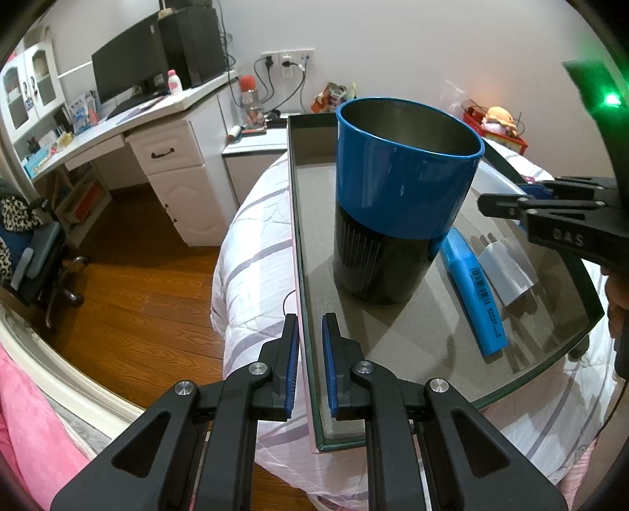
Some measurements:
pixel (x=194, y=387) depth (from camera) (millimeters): 64
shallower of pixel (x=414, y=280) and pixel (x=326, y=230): pixel (x=414, y=280)
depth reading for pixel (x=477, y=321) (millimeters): 131
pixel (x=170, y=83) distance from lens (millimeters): 599
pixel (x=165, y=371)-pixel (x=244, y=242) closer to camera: pixel (x=244, y=242)
